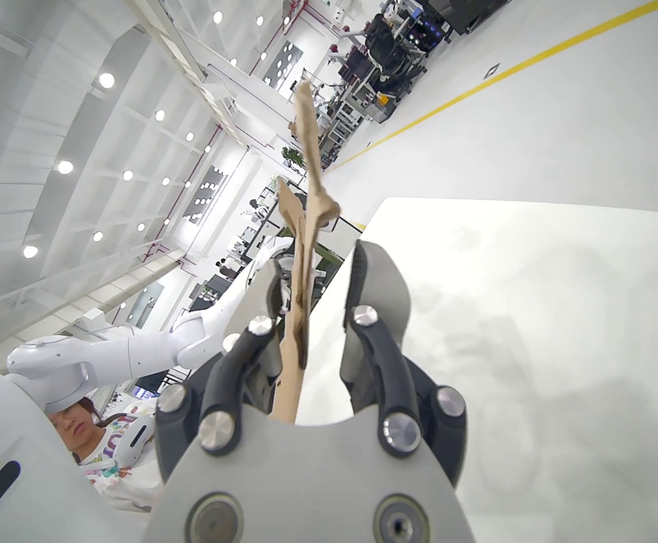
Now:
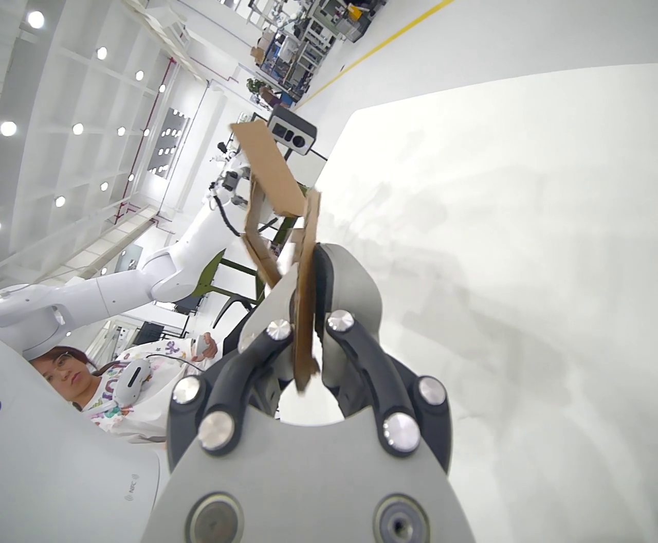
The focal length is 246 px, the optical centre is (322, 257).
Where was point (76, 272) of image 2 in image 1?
[97, 303]
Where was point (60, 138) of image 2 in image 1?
[111, 181]
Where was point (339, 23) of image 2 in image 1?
[367, 107]
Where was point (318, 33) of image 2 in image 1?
[348, 113]
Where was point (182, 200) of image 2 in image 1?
[208, 246]
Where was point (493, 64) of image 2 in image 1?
[513, 151]
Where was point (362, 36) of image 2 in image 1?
[387, 118]
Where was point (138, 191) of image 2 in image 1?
[171, 234]
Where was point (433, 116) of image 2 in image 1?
[466, 223]
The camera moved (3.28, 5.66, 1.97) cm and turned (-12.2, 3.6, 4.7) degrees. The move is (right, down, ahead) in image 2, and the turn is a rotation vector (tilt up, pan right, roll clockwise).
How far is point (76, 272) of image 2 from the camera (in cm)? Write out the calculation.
In image 1: (97, 303)
Lens distortion: too large to triangulate
Depth by eye ≈ 450.2 cm
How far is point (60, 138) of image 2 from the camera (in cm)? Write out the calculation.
In image 1: (111, 181)
Lens distortion: too large to triangulate
Depth by eye ≈ 353.0 cm
